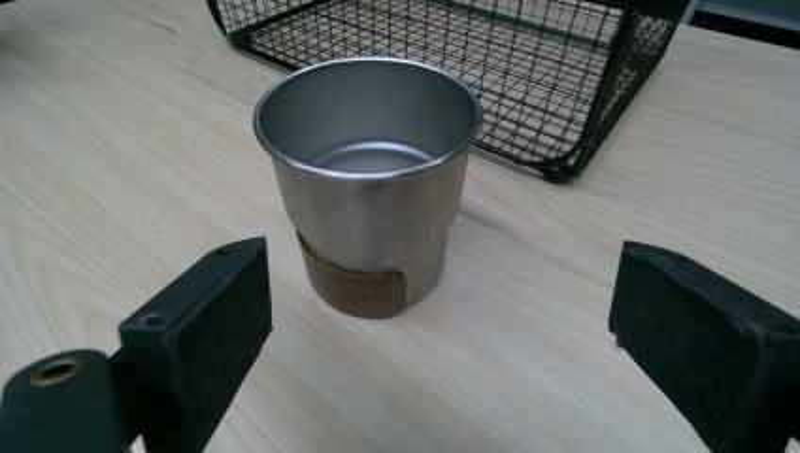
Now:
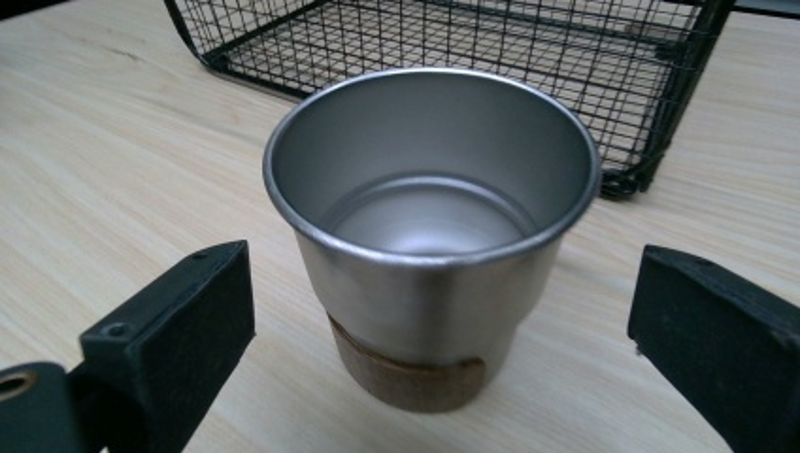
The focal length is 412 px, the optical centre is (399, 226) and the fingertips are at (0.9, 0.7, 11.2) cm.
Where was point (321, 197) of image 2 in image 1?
[301, 147]
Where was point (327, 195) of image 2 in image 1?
[306, 147]
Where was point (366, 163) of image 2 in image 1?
[338, 127]
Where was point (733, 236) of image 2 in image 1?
[643, 219]
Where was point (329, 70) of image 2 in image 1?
[332, 55]
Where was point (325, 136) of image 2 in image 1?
[304, 103]
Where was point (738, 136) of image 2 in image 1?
[678, 141]
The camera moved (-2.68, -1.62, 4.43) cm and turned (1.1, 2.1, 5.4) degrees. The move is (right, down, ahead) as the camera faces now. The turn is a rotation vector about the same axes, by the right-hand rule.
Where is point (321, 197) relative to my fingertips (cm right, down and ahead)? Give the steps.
In image 1: (301, 147)
Lens distortion: small
Without the rotation = (301, 147) rotated by (-1.1, -2.1, -5.4) degrees = (279, 165)
Shift in x = 279 − 321 = -42 px
Pixels from centre = 279 − 399 = -120 px
Depth = (focal length × move right − pixels from centre × move ahead) ÷ shift = (412 × (-2.68) − (-120) × 4.43) ÷ (-42) = (-1104.16 − (-531.6)) ÷ (-42) = -572.56 ÷ (-42) = 13.6 cm
Right of the camera = (x − centre x) × depth ÷ focal length = (321 − 399) × 13.6 ÷ 412 = -2.6 cm
Down from the camera = (y − centre y) × depth ÷ focal length = (197 − 226) × 13.6 ÷ 412 = -1.0 cm
From the fingertips = (right, down, depth) − fingertips = (-2.6, -1.0, 13.6) − (0.9, 0.7, 11.2) = (-3.5, -1.7, 2.4) cm
Is that point where the fingertips would close? no
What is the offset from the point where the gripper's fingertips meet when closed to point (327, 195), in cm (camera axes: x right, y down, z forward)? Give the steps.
In image 1: (306, 147)
Lens distortion: small
Without the rotation = (306, 147) rotated by (-1.1, -2.1, -5.4) degrees = (284, 164)
Shift in x = 284 − 327 = -43 px
Pixels from centre = 284 − 399 = -115 px
Depth = (focal length × move right − pixels from centre × move ahead) ÷ shift = (412 × (-2.68) − (-115) × 4.43) ÷ (-43) = (-1104.16 − (-509.45)) ÷ (-43) = -594.71 ÷ (-43) = 13.8 cm
Right of the camera = (x − centre x) × depth ÷ focal length = (327 − 399) × 13.8 ÷ 412 = -2.4 cm
Down from the camera = (y − centre y) × depth ÷ focal length = (195 − 226) × 13.8 ÷ 412 = -1.0 cm
From the fingertips = (right, down, depth) − fingertips = (-2.4, -1.0, 13.8) − (0.9, 0.7, 11.2) = (-3.3, -1.7, 2.6) cm
Is that point where the fingertips would close? no
